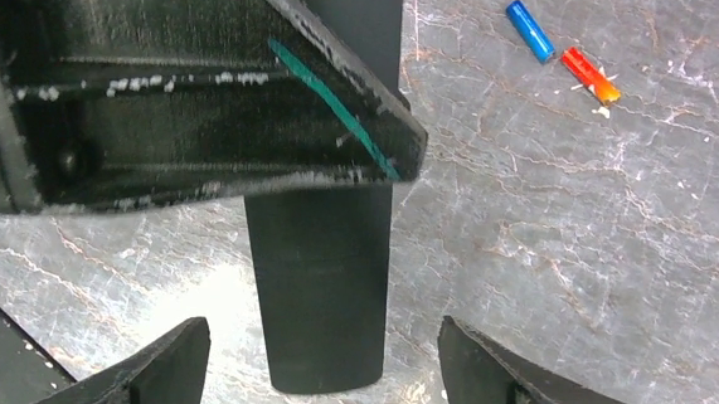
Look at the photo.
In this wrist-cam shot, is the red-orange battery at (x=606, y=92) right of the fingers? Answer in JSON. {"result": true}
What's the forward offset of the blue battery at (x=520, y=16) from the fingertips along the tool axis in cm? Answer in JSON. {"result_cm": 23.6}
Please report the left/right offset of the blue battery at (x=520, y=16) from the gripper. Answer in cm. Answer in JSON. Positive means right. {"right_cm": 12.6}
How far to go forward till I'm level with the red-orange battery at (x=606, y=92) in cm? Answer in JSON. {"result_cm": 19.2}
